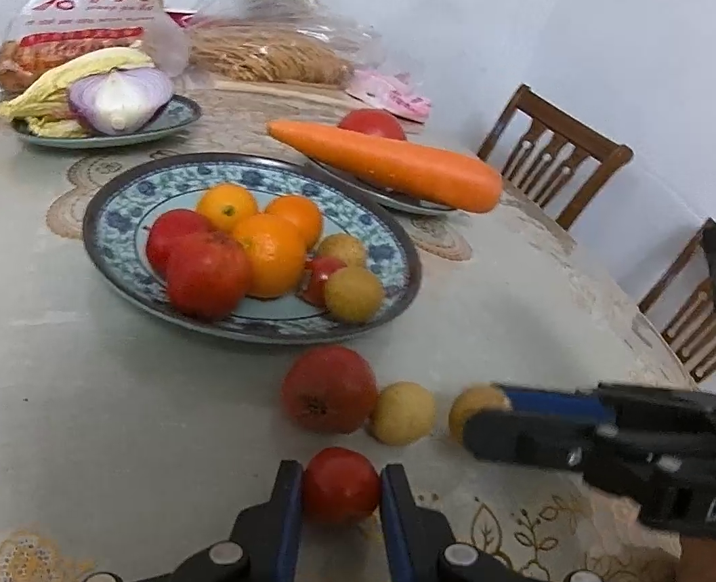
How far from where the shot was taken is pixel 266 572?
0.066 meters

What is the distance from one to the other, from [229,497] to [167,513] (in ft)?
0.067

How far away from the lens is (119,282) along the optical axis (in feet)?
0.465

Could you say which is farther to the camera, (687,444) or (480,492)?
(480,492)

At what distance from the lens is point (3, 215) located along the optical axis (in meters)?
0.176

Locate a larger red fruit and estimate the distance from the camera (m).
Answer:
(330, 387), 0.128 m

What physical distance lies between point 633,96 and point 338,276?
1357mm

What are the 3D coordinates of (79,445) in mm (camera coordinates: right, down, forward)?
(-89, 45, 104)

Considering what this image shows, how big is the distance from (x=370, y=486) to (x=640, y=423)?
0.417ft

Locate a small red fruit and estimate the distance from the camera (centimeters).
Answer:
(342,484), 10.4 centimeters

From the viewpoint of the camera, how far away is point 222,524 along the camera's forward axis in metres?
0.103

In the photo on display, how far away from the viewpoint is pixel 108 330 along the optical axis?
0.471 ft

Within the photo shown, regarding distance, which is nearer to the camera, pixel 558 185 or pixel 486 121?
pixel 558 185

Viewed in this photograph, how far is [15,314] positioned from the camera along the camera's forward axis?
13.1 cm

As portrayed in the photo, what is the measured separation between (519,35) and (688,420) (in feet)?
5.113

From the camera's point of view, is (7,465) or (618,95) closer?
(7,465)

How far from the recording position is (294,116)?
479 millimetres

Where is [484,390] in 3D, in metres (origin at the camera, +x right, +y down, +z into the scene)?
(0.050, 0.037, 0.154)

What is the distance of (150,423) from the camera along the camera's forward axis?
121mm
